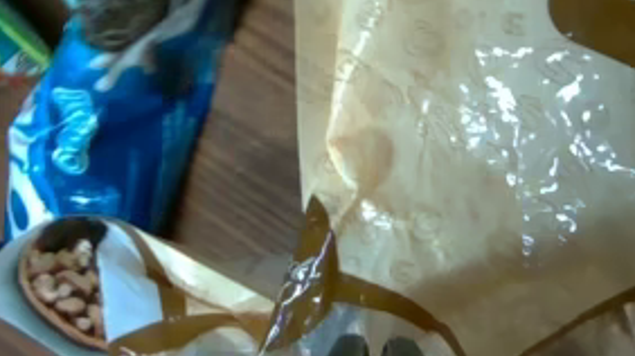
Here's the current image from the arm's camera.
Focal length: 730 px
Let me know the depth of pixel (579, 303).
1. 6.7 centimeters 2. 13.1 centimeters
2
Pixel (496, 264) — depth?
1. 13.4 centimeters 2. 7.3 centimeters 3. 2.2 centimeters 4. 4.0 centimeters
1
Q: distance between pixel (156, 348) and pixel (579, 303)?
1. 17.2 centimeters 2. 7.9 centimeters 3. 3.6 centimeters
2
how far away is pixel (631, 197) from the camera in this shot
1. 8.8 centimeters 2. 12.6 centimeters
2
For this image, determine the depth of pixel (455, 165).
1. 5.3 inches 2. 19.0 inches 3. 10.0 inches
1
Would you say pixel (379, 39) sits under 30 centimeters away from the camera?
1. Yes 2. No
1
